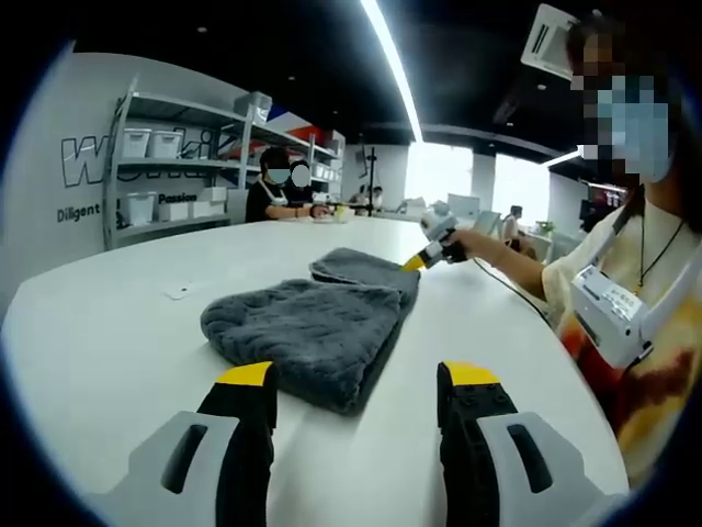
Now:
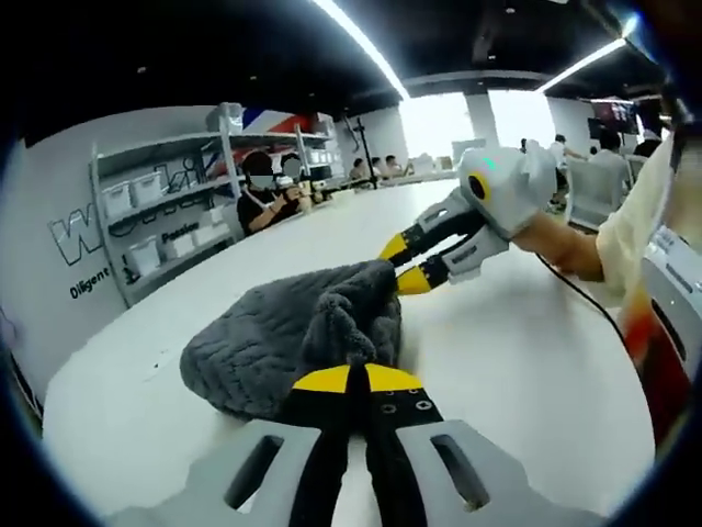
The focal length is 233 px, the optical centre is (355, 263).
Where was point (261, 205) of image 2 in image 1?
[272, 198]
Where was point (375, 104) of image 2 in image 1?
[389, 139]
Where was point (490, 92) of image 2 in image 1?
[498, 156]
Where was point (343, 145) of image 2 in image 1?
[351, 168]
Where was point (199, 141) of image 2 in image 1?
[223, 119]
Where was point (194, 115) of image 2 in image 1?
[226, 93]
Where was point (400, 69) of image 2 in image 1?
[423, 113]
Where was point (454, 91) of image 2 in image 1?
[465, 146]
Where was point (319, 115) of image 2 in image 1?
[334, 133]
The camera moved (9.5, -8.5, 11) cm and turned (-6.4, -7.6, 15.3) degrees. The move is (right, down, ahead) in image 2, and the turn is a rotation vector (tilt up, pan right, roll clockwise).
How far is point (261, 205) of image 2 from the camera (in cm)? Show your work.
Same point in image 1: (272, 198)
Lens distortion: too large to triangulate
Depth by eye ≈ 145.1 cm
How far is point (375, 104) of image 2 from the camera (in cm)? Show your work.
Same point in image 1: (389, 139)
Lens distortion: too large to triangulate
Depth by eye ≈ 505.4 cm
